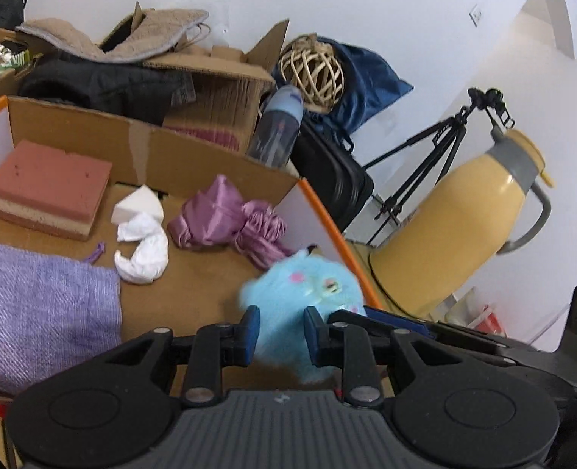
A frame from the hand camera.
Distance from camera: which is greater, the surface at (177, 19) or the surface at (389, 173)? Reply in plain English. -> The more distant is the surface at (389, 173).
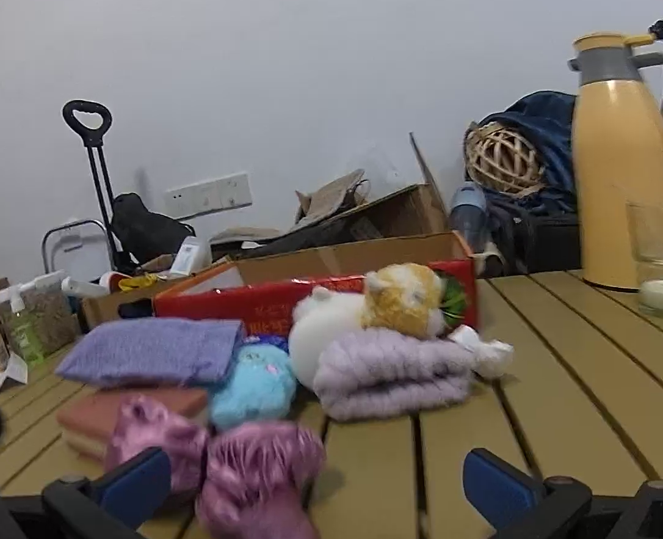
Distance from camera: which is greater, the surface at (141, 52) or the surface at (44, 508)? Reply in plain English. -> The more distant is the surface at (141, 52).
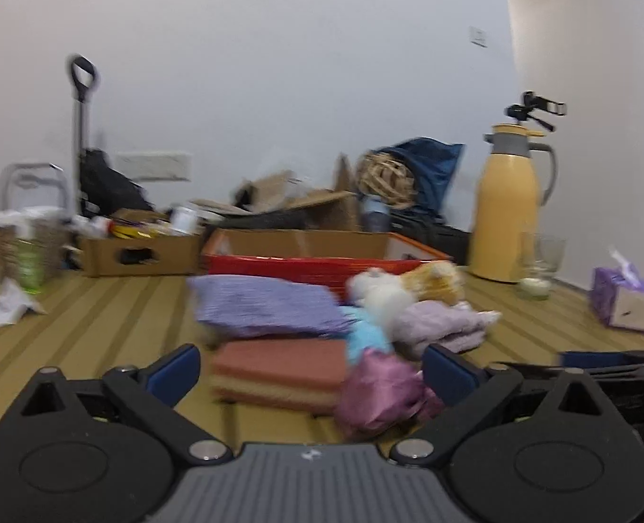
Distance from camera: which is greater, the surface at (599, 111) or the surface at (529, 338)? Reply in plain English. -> The more distant is the surface at (599, 111).
